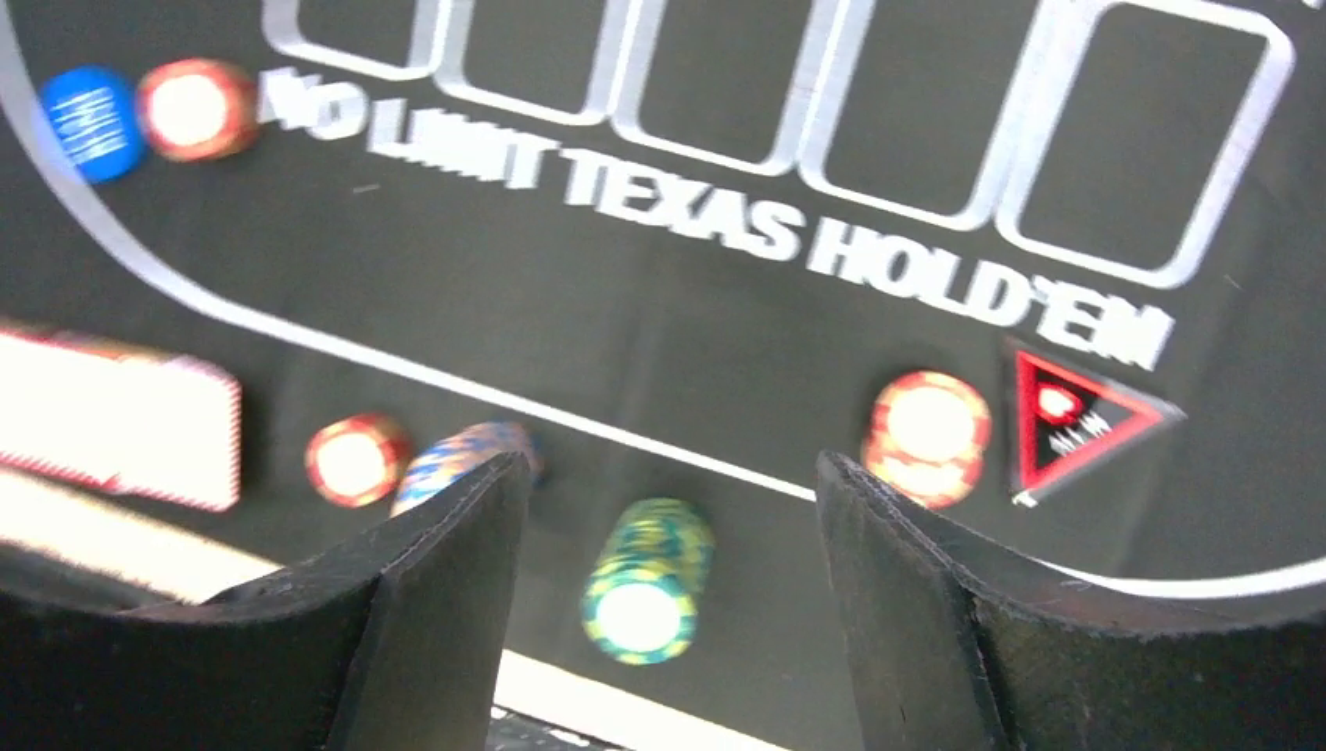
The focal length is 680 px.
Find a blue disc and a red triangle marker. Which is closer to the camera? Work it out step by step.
Blue disc: pixel (85, 94), depth ≈ 30.8 cm
Red triangle marker: pixel (1084, 415), depth ≈ 26.9 cm
Depths: 26.9 < 30.8
Closer to the camera: red triangle marker
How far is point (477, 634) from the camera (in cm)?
11.3
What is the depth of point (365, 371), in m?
0.322
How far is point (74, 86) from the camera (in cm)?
30.8
